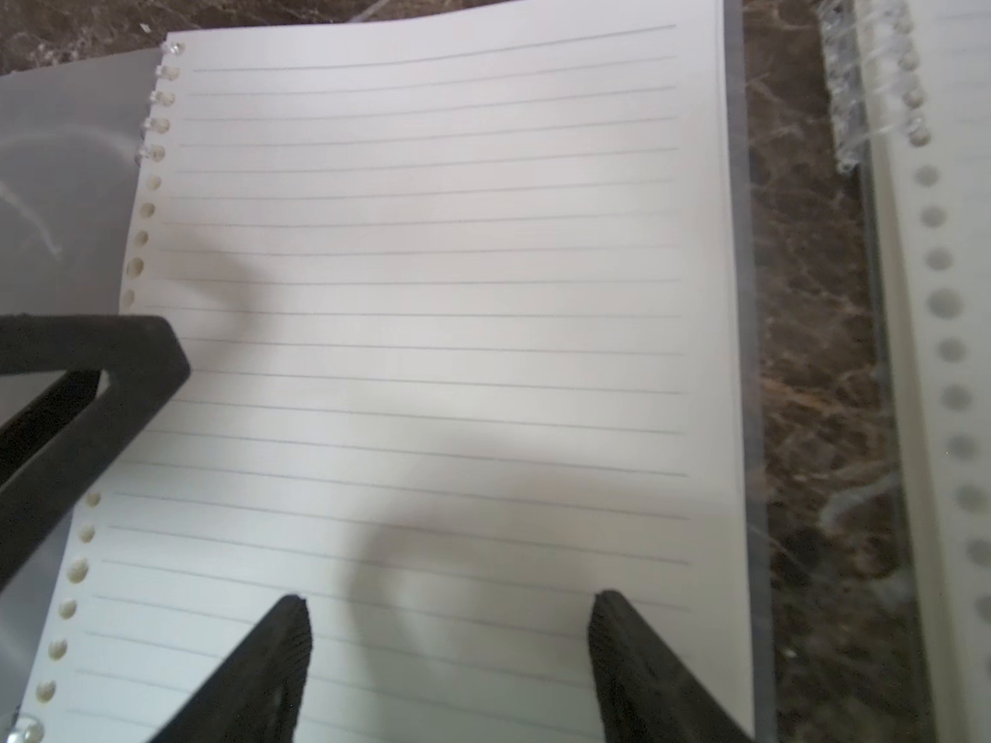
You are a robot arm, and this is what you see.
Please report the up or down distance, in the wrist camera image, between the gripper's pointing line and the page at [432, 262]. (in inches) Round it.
2 up
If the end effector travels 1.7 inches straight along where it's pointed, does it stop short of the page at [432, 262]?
Yes.
